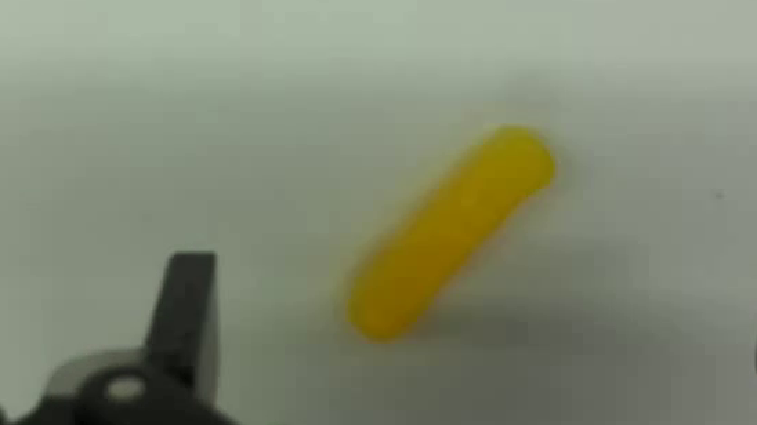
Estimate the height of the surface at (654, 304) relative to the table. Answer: approx. 0 mm
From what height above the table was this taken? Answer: approx. 196 mm
